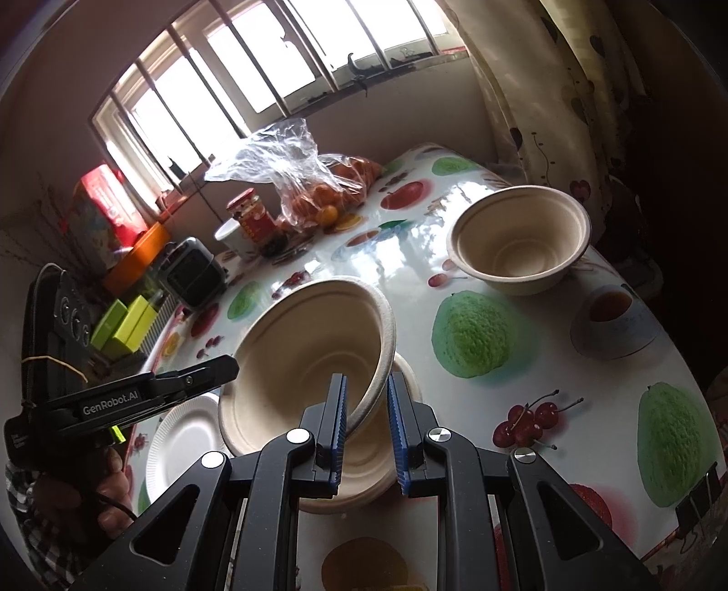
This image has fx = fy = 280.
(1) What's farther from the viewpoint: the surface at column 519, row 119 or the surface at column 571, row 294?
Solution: the surface at column 519, row 119
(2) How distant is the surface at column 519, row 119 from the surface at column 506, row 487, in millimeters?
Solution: 533 millimeters
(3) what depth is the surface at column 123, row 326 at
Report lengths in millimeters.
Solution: 527 millimeters
